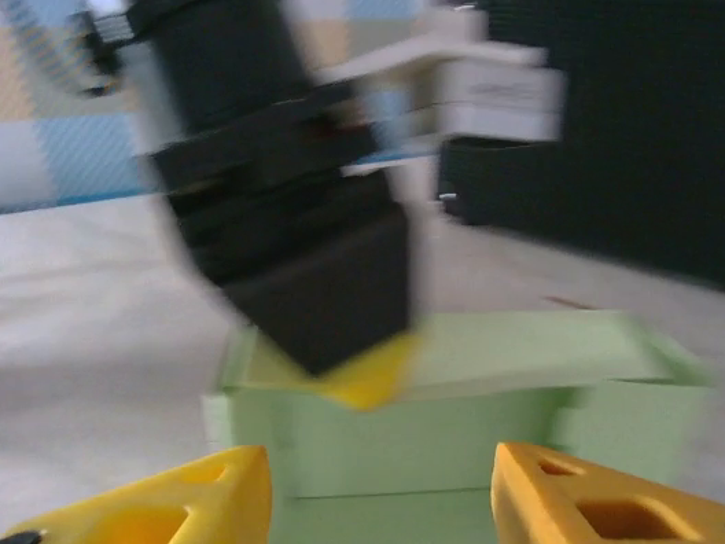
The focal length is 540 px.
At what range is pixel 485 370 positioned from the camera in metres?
0.186

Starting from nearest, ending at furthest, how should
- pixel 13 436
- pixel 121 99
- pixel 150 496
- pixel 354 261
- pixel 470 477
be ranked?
pixel 150 496
pixel 354 261
pixel 470 477
pixel 13 436
pixel 121 99

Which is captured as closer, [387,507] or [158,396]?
[387,507]

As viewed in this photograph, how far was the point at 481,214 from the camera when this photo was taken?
49.0 cm

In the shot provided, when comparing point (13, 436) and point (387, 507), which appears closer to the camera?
point (387, 507)

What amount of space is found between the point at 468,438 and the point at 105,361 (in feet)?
0.753

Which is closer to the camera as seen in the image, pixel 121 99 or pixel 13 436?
pixel 13 436

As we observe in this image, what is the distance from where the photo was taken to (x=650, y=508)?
0.224ft

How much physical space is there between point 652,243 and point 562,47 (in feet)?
0.544

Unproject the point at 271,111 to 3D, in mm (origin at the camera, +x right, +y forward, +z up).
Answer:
(-21, 127, 38)

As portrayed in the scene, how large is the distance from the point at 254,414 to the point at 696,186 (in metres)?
0.356

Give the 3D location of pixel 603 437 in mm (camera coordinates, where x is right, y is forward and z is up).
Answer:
(86, 189, -59)

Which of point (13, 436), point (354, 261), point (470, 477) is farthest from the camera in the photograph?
point (13, 436)

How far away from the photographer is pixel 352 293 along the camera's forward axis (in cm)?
14.6

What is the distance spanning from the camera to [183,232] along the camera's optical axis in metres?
0.136

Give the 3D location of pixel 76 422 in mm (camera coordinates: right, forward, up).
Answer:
(-154, 291, -81)

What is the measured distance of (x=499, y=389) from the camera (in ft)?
0.593

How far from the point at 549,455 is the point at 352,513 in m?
0.181

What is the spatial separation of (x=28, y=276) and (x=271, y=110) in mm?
384

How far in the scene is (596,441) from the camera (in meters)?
0.190

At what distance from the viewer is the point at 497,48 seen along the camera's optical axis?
169 millimetres

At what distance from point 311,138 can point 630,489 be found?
0.333ft

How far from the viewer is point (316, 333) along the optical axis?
145 mm
